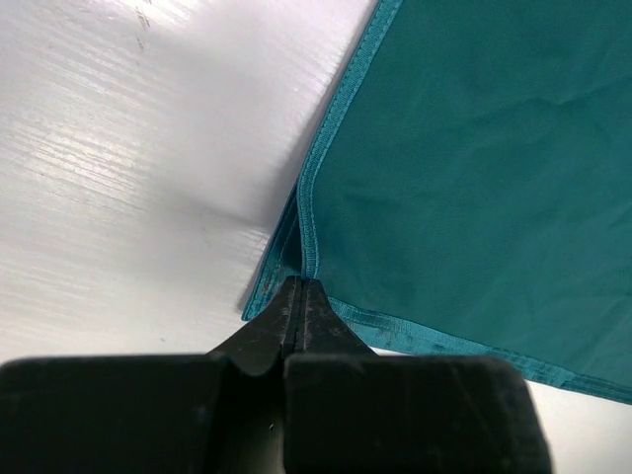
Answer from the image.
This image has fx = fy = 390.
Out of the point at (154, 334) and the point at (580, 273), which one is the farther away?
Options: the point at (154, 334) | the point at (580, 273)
the point at (580, 273)
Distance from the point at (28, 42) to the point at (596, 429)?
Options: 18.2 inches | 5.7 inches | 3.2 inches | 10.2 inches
18.2 inches
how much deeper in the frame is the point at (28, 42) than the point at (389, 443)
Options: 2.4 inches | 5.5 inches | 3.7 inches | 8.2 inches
3.7 inches
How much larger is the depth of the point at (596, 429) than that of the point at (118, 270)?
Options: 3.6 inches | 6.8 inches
6.8 inches
